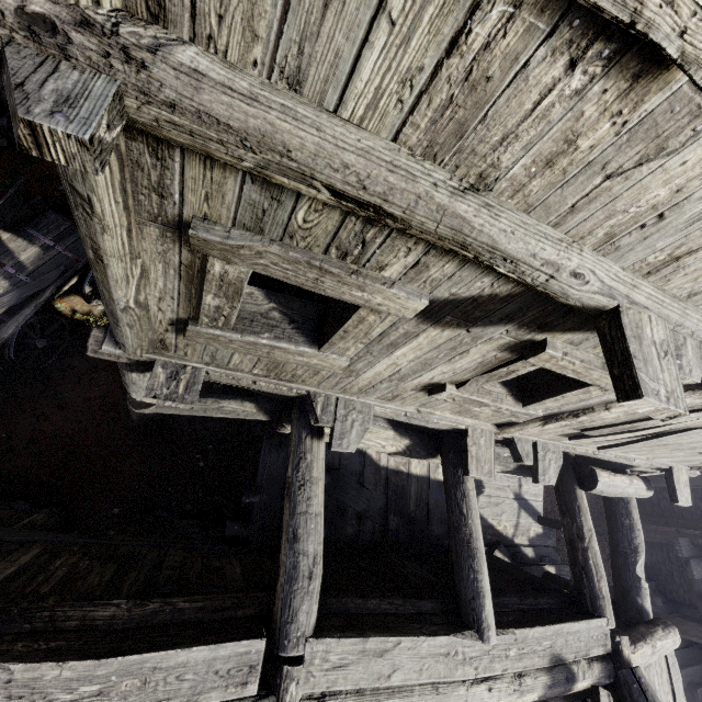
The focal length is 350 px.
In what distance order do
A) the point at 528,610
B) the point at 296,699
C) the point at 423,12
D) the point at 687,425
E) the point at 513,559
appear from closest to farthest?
the point at 423,12
the point at 296,699
the point at 687,425
the point at 528,610
the point at 513,559

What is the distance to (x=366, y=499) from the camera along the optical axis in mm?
6859

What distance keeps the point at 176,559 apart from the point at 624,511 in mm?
7850

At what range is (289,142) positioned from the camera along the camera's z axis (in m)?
1.20

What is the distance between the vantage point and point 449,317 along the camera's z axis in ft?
7.89

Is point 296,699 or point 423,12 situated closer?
point 423,12

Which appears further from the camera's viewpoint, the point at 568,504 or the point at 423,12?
the point at 568,504

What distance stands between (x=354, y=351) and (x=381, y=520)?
5133 mm

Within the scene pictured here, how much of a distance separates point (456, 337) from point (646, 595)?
23.9 feet

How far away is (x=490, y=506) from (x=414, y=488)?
2254 mm

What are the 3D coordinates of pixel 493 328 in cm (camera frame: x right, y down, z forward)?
(101, -16, 249)

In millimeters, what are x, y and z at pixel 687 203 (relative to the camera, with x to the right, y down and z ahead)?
(1400, -614, 1462)

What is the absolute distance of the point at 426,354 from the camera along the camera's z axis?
298 centimetres

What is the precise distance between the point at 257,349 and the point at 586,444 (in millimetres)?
5168

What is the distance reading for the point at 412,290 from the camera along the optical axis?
2.10m

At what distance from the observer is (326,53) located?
1.08 m

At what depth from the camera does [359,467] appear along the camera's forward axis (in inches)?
277

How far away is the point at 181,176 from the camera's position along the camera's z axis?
1.49 metres

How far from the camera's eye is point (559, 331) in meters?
2.49

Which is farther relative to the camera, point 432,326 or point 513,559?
point 513,559

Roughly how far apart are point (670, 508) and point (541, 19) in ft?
53.2

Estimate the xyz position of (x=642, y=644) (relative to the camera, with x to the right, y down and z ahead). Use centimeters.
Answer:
(423, 426, 510)

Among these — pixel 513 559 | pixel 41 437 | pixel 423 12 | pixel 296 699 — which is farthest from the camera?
pixel 513 559
